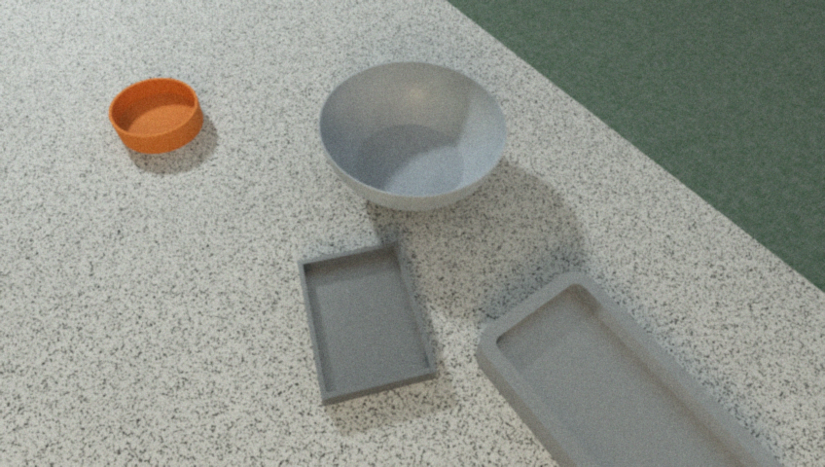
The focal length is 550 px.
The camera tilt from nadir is 34 deg.
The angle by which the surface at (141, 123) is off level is 0 deg.
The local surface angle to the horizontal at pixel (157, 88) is 89 deg.
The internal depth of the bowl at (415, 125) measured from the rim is 4.1 centimeters.
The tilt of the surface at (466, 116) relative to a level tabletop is 55 deg.
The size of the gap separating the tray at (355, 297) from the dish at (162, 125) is 14.6 centimeters.
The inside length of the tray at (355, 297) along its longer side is 8.6 centimeters.
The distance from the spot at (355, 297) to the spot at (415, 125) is 15.4 centimeters.
